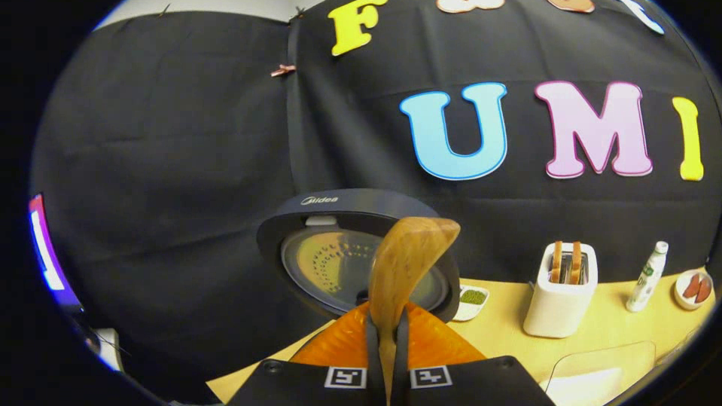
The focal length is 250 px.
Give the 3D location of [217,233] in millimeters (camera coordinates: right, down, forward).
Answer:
(-717, 174, 1051)

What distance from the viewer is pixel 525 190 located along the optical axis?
580 mm

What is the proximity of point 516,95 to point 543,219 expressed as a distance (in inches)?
16.63

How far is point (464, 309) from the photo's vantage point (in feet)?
1.66

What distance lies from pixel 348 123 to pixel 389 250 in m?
0.80

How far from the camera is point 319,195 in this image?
8.38 inches

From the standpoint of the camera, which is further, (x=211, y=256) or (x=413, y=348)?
(x=211, y=256)

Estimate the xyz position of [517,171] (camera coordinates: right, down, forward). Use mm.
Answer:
(445, -100, 584)

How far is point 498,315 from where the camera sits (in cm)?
45.7

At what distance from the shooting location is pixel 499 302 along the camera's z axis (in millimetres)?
508

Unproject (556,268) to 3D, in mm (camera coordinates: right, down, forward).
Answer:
(366, 148, 333)

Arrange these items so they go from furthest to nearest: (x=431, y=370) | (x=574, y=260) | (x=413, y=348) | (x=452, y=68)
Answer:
1. (x=452, y=68)
2. (x=574, y=260)
3. (x=413, y=348)
4. (x=431, y=370)

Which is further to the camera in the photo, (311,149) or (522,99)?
(311,149)

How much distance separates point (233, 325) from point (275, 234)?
1134 millimetres

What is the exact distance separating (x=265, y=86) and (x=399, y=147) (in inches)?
27.77

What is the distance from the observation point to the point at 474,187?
26.68 inches

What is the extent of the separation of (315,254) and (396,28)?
0.90m

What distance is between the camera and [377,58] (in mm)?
724

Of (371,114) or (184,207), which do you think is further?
(184,207)

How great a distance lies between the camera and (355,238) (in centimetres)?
19.8

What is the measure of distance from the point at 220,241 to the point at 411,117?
1.07m

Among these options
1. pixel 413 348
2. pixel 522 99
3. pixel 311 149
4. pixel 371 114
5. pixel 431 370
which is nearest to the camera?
pixel 431 370

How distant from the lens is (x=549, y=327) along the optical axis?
0.30 meters
